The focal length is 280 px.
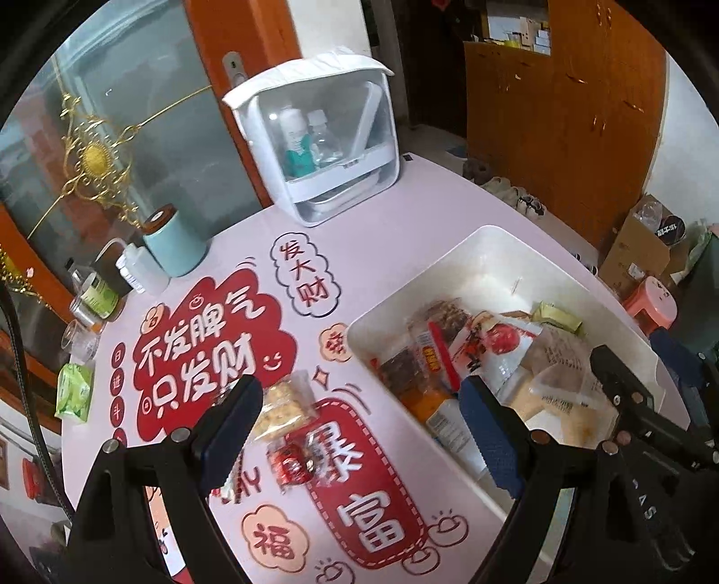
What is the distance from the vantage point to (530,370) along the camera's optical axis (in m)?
0.246

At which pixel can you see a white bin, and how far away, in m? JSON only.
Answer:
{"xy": [450, 270], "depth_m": 0.317}

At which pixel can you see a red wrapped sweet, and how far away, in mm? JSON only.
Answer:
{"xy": [292, 463], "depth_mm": 243}

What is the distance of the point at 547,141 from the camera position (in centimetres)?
117.3

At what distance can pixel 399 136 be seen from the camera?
2.467m

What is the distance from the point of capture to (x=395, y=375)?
28.8 cm

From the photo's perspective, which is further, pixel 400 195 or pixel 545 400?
pixel 400 195

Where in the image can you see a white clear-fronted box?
(315, 139)

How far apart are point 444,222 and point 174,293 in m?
0.550

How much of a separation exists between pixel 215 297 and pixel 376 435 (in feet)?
1.189

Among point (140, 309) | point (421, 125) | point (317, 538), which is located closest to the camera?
point (317, 538)

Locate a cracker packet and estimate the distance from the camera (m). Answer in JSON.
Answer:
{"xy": [283, 409], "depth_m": 0.282}

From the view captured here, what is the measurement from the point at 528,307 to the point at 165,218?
0.639 metres

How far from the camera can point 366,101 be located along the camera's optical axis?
39.0cm

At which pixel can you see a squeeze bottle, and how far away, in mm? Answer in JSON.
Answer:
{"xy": [139, 270], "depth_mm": 442}

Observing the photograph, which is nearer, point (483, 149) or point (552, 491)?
point (552, 491)

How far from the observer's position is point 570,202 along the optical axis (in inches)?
50.07

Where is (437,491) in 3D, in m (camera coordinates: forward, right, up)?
(0.229, 0.083, -0.193)

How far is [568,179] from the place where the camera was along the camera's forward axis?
3.910 feet

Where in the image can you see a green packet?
[74, 391]

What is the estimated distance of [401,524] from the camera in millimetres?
214

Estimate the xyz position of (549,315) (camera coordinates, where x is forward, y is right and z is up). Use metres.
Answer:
(0.273, 0.229, -0.013)

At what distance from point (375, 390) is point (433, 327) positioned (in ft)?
0.324
